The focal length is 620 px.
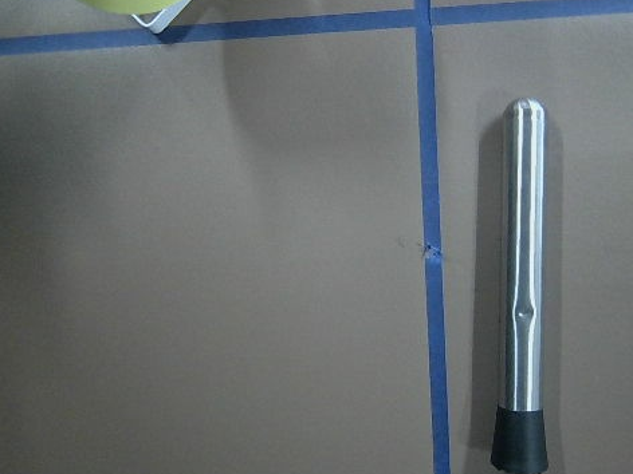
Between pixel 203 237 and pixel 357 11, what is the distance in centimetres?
15.8

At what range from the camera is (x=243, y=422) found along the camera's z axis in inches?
14.79

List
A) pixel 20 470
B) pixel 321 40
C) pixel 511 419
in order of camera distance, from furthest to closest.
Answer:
pixel 20 470
pixel 321 40
pixel 511 419

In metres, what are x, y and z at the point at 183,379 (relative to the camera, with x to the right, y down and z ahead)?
(-0.080, 0.086, 0.379)

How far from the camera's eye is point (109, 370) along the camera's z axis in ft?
1.257

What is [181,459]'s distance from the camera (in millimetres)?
381

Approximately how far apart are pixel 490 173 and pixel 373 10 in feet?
0.375

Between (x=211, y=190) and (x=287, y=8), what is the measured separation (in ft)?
0.372

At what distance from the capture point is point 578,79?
347mm

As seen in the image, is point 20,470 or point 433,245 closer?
point 433,245

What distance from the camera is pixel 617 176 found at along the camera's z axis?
1.138 ft

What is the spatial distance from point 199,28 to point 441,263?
0.195 meters

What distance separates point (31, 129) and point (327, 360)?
0.223 m

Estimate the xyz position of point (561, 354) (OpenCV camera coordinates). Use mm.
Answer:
(143, 68, 354)

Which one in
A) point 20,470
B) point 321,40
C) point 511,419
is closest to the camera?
point 511,419

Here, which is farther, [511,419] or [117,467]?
[117,467]

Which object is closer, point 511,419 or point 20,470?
point 511,419

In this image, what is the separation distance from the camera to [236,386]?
375 mm

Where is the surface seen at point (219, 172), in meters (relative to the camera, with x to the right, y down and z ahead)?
(-0.057, -0.038, 0.371)

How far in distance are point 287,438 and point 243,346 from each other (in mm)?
62

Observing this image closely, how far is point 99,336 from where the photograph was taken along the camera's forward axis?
0.383 metres

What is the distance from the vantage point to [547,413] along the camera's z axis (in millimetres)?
356

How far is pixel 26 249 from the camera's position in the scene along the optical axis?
385 mm
